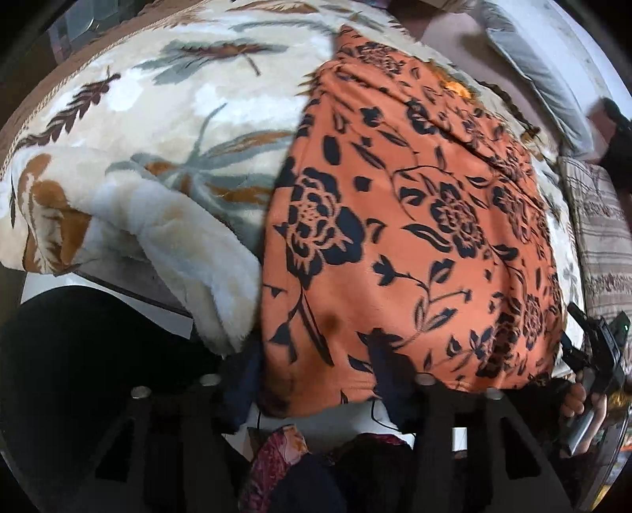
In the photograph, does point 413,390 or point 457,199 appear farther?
point 457,199

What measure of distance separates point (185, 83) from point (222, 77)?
3.4 cm

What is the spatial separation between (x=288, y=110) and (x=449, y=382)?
10.48 inches

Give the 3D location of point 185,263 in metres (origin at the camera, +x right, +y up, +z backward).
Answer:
(-0.056, 0.003, -0.094)

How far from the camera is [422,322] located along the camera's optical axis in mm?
157

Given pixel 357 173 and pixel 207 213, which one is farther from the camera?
pixel 357 173

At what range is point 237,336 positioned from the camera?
0.106 m

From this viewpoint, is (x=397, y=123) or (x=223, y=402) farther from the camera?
(x=397, y=123)

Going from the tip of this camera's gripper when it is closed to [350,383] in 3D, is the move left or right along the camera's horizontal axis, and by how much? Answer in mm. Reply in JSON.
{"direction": "right", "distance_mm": 24}

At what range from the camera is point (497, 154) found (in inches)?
9.65

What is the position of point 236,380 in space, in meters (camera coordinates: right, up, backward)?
(-0.028, -0.039, -0.078)

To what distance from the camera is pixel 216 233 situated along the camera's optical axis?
10.3 cm

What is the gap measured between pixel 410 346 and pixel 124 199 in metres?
0.188

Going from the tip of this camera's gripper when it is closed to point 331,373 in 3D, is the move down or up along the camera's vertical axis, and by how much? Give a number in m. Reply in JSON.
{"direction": "down", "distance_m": 0.024}

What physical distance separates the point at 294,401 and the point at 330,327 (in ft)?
0.160

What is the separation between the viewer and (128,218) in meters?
0.081

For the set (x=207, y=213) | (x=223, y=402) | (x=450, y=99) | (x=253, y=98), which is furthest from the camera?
(x=450, y=99)

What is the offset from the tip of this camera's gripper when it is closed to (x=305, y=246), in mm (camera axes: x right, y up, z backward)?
(-5, 49, -7)

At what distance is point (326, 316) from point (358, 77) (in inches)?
9.17

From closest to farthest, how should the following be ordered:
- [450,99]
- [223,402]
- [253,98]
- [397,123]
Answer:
[223,402]
[253,98]
[397,123]
[450,99]

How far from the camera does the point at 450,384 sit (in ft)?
0.579

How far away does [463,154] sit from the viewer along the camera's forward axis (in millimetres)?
207

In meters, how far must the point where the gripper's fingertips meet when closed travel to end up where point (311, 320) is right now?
0.015

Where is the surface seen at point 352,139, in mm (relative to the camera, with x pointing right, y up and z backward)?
(29, 103, -168)

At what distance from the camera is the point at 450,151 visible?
20.2 cm

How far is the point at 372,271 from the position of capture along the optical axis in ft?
0.475

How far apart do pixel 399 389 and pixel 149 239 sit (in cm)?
11.8
